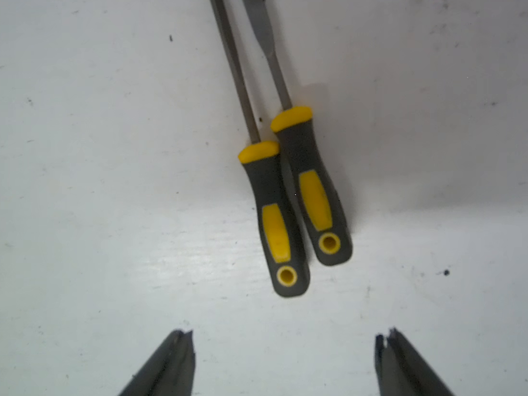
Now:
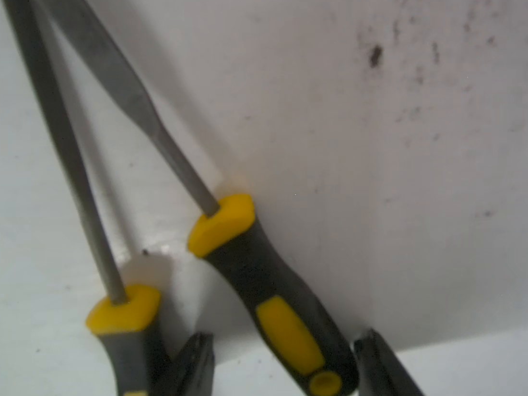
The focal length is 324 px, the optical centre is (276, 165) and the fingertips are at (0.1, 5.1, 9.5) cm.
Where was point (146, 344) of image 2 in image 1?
[275, 170]
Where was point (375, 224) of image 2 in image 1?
[411, 107]
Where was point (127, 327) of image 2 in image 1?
[265, 154]
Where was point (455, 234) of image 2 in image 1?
[468, 119]
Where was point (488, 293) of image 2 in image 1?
[491, 170]
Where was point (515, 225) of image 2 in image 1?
[511, 114]
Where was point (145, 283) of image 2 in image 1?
[263, 139]
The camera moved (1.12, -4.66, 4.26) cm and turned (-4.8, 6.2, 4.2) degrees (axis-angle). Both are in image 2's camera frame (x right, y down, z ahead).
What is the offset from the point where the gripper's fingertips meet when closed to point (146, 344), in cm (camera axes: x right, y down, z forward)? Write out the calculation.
Same point in image 1: (275, 170)
Lens distortion: small
Without the rotation = (275, 170) rotated by (4.8, -6.2, -4.2) degrees = (239, 144)
Shift in y = 144 - 344 = -200 px
Pixels from centre = 144 - 165 = -21 px
Depth = (focal length * move down - pixels from centre * move ahead) / shift = (324 * (-4.66) - (-21) * 4.26) / (-200) = (-1509.84 - (-89.46)) / (-200) = -1420.38 / (-200) = 7.1 cm
Right of the camera ~ -2.9 cm
Down from the camera ~ 3.7 cm
Offset = (right, down, depth) - fingertips = (-2.9, 3.7, 7.1) - (0.1, 5.1, 9.5) = (-3.0, -1.4, -2.4) cm
Would the fingertips close on that exact spot? no
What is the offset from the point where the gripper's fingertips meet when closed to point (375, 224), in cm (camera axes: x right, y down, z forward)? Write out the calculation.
Same point in image 1: (411, 107)
Lens distortion: small
Without the rotation = (411, 107) rotated by (4.8, -6.2, -4.2) degrees = (368, 73)
Shift in y = 73 - 224 = -151 px
Pixels from centre = 73 - 165 = -92 px
Depth = (focal length * move down - pixels from centre * move ahead) / shift = (324 * (-4.66) - (-92) * 4.26) / (-151) = (-1509.84 - (-391.92)) / (-151) = -1117.92 / (-151) = 7.4 cm
Right of the camera = (x - centre x) * depth / focal length = (375 - 276) * 7.4 / 324 = 2.3 cm
Down from the camera = (y - centre y) * depth / focal length = (224 - 165) * 7.4 / 324 = 1.3 cm
Offset = (right, down, depth) - fingertips = (2.3, 1.3, 7.4) - (0.1, 5.1, 9.5) = (2.2, -3.8, -2.1) cm
Would the fingertips close on that exact spot? no
